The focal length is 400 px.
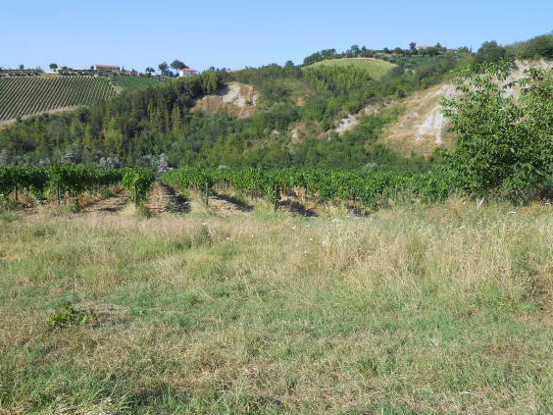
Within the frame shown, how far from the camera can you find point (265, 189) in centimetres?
1917

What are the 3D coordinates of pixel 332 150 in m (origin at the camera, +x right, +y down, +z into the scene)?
(7.16, -7.25, 51.24)

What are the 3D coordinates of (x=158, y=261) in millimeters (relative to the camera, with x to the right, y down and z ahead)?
(-1675, 763, 5626)

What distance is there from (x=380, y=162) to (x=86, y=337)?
1741 inches

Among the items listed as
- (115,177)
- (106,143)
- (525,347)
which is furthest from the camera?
(106,143)

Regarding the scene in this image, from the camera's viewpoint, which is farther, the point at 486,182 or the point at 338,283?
the point at 486,182

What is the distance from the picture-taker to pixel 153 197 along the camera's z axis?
818 inches

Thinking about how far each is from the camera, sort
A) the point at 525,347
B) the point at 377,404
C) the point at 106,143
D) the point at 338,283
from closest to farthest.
the point at 377,404
the point at 525,347
the point at 338,283
the point at 106,143

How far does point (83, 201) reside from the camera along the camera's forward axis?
17.7 meters

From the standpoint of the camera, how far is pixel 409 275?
4.39 m

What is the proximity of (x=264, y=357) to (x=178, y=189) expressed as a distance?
25.4m

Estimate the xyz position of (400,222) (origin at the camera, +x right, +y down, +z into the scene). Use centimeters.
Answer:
(198, 23, 647)

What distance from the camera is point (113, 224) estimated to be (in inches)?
316

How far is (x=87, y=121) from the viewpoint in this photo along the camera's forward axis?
67.7m

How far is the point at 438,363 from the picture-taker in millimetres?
2651

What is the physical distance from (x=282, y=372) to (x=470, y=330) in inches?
65.1

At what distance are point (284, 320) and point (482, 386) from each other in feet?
5.37

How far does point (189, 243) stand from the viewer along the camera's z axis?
21.8ft

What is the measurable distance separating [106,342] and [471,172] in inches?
277

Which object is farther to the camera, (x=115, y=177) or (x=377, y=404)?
(x=115, y=177)

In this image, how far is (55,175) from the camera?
1458 cm

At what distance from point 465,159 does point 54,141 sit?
65323 mm

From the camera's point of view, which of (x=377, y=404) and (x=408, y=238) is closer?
(x=377, y=404)
